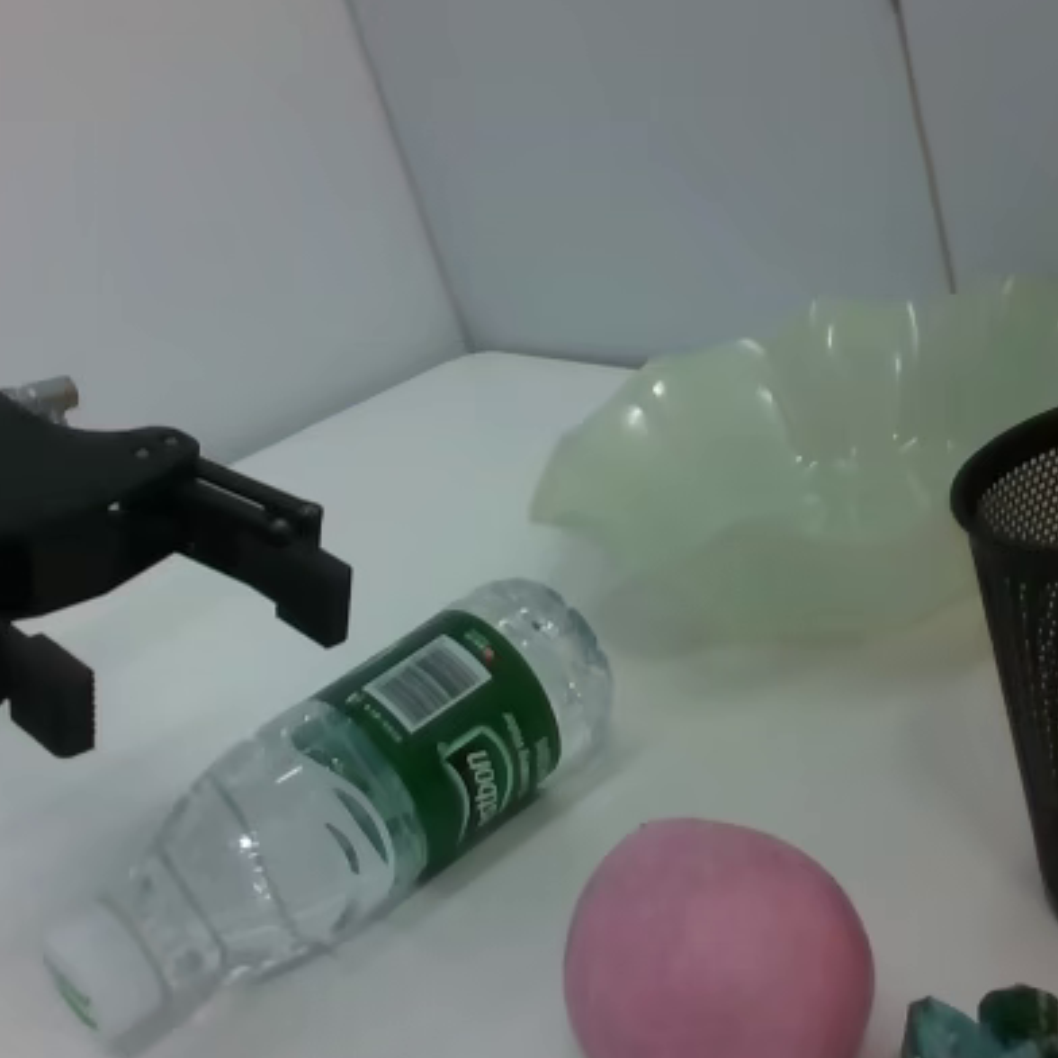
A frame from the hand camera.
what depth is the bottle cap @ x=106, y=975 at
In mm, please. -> 418 millimeters
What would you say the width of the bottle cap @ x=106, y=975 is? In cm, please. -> 2.3 centimeters
